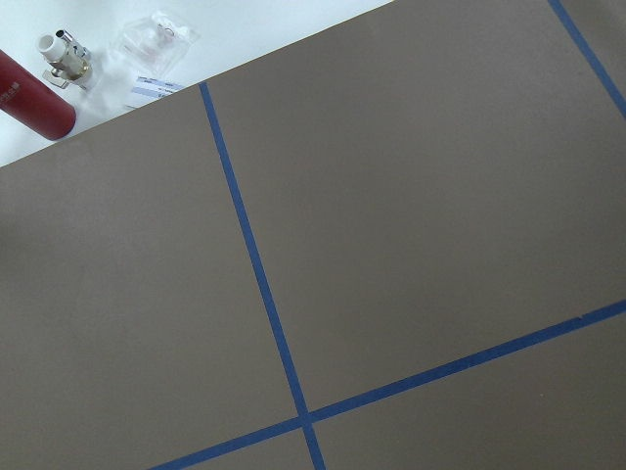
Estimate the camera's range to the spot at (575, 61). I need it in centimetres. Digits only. 47.3
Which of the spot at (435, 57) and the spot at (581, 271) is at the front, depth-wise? spot at (581, 271)
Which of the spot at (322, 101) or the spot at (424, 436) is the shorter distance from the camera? spot at (424, 436)
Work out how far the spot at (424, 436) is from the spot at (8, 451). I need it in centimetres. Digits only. 42.9
